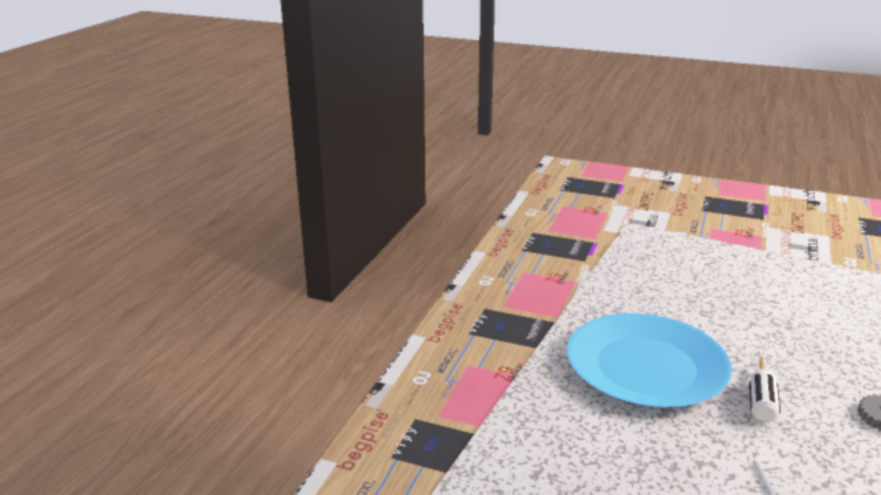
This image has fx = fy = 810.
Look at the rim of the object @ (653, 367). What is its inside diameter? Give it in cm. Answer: Approximately 14.7 centimetres
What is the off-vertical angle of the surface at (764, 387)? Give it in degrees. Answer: Approximately 82°
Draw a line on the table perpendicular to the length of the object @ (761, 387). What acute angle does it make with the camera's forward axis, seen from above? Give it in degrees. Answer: Approximately 73°
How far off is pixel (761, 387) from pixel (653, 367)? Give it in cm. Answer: Approximately 10.0 centimetres
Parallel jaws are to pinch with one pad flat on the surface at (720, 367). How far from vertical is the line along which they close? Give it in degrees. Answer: Approximately 22°
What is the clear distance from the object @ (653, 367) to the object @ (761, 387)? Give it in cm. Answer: Approximately 1.6 centimetres
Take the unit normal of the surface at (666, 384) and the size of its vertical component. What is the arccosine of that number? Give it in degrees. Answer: Approximately 0°
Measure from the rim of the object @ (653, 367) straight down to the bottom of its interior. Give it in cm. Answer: Approximately 1.1 centimetres
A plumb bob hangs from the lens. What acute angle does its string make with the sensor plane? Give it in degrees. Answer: Approximately 28°
